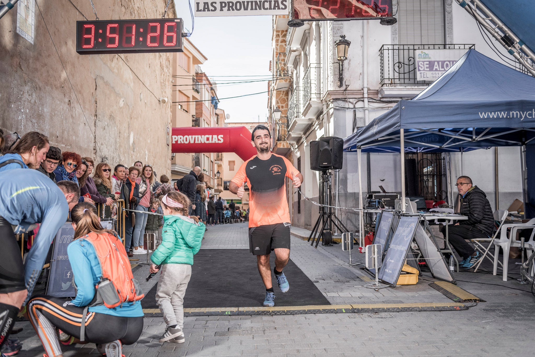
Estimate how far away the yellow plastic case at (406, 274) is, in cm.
635.2
